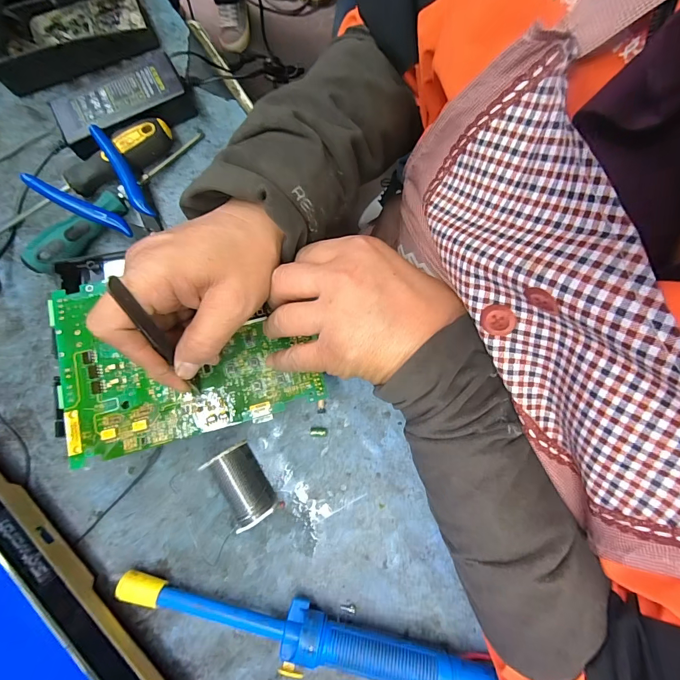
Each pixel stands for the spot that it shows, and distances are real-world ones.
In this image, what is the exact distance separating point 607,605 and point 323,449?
21.0 cm

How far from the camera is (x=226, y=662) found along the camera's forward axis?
0.296 metres

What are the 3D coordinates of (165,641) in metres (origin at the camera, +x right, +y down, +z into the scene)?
(-0.142, 0.245, 0.300)

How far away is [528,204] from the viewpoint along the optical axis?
6.84 inches

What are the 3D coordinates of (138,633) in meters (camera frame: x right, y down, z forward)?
(-0.162, 0.236, 0.297)

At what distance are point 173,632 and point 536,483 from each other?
30.7cm

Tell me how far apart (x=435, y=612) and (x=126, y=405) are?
0.295 meters

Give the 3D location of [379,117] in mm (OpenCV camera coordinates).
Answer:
(31, -176, 291)

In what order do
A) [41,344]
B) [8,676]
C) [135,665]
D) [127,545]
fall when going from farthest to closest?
[8,676] → [41,344] → [127,545] → [135,665]

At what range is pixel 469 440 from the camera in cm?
20.6

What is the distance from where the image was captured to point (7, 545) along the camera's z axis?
277mm

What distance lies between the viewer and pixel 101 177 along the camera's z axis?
365 millimetres

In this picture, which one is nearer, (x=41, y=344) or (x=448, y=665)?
(x=448, y=665)

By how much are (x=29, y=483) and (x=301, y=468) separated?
237 mm

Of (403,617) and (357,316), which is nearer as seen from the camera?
(357,316)

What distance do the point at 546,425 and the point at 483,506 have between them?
0.057 meters

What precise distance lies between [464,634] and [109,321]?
0.350 m

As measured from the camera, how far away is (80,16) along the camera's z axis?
0.409 m

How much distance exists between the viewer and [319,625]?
11.04 inches

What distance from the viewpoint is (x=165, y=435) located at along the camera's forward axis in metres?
0.272

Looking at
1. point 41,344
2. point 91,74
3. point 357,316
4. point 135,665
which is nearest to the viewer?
point 357,316

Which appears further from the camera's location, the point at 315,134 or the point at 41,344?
the point at 41,344

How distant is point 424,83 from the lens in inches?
10.88
